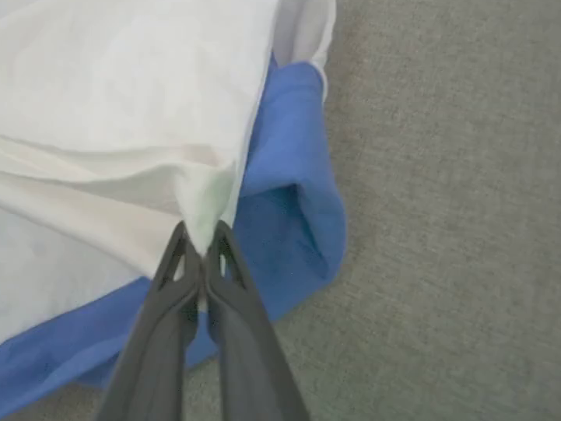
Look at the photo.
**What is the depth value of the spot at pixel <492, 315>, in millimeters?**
146 mm.

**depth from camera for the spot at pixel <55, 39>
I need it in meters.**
0.153 m.

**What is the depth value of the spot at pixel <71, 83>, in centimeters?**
14.8 cm.

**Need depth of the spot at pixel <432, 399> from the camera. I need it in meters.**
0.138 m.

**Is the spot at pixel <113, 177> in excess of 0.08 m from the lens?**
Yes.

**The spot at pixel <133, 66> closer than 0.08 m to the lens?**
No.

